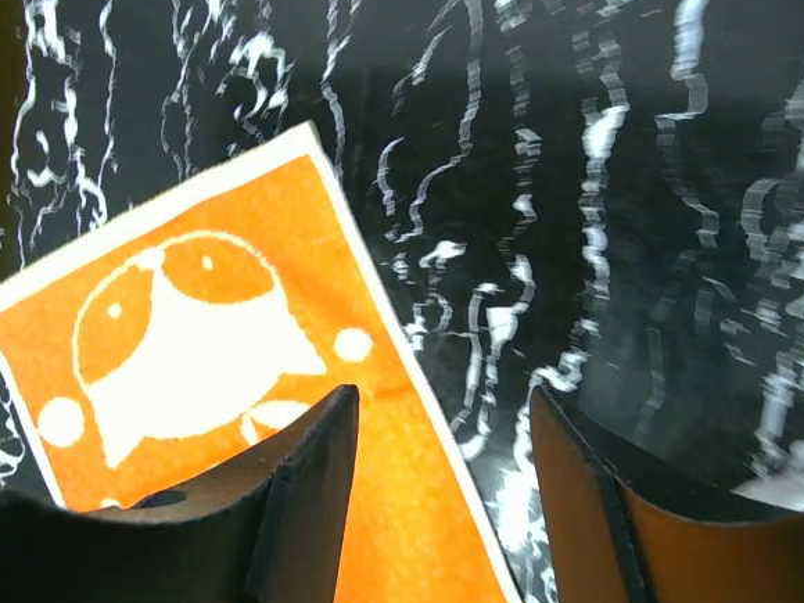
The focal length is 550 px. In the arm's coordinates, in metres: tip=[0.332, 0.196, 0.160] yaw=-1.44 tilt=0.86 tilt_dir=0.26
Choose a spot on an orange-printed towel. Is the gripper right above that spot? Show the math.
Orange-printed towel: pixel (171, 337)
Spot straight below the gripper: (485, 359)
Gap right in the picture ≈ -0.182 m
Gap up in the picture ≈ 0.012 m
Picture right, in the arm's axes = (cos(yaw), sin(yaw)) = (cos(-1.44), sin(-1.44)) = (0.130, -0.991)
Picture up, in the arm's axes = (-sin(yaw), cos(yaw)) = (0.991, 0.130)
Move = gap right × picture right + gap up × picture up = -0.182 × (0.130, -0.991) + 0.012 × (0.991, 0.130) = (-0.012, 0.182) m
New position = tip + move = (0.332, 0.196) + (-0.012, 0.182) = (0.320, 0.378) m
Length of the move = √((-0.012)² + 0.182²) = 0.182 m
Lined up (within 0.02 m)? 0.182 ≥ 0.02, so no
